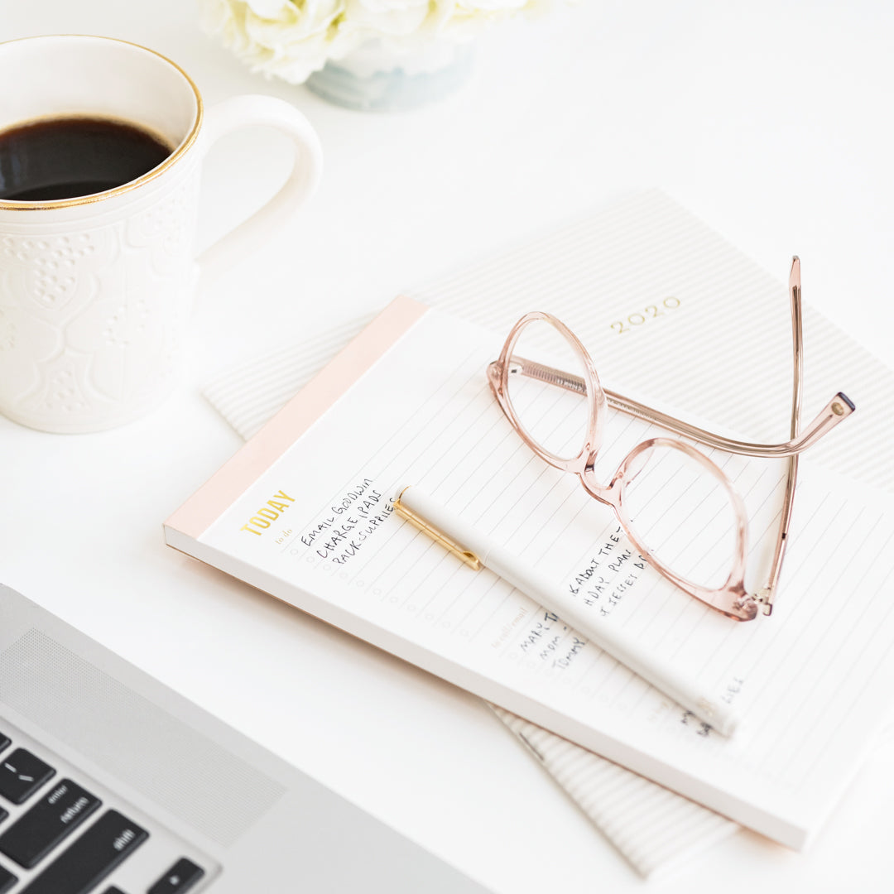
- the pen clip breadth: 0.004 m
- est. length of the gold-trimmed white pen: 0.130 m
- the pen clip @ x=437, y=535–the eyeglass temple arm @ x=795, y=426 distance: 0.138 m
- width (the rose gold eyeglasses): 0.117 m
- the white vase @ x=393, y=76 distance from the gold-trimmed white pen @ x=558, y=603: 0.297 m
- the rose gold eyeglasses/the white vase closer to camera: The rose gold eyeglasses
